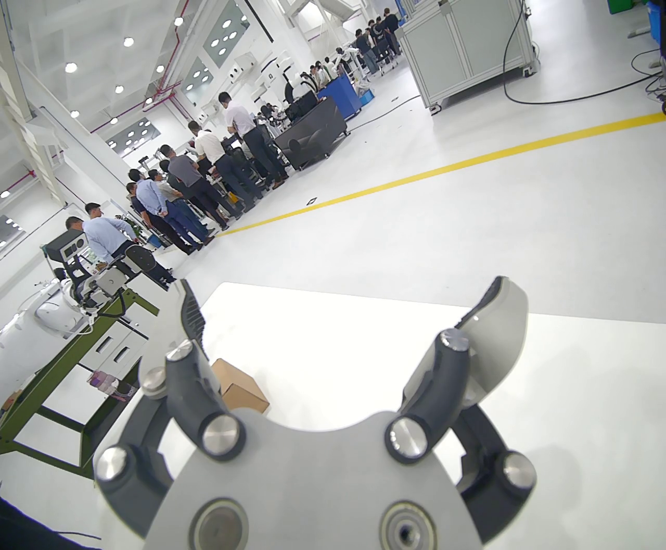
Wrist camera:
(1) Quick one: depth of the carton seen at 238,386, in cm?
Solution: It's 36.0 cm away.
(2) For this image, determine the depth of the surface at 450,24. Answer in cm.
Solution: Roughly 200.9 cm from the viewpoint.
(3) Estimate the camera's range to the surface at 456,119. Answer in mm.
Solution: 2339 mm or so.
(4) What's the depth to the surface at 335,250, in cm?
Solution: It's 185.6 cm away.
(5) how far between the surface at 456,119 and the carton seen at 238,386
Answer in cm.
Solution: Just about 289.9 cm.
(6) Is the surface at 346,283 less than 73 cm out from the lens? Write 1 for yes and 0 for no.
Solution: 0
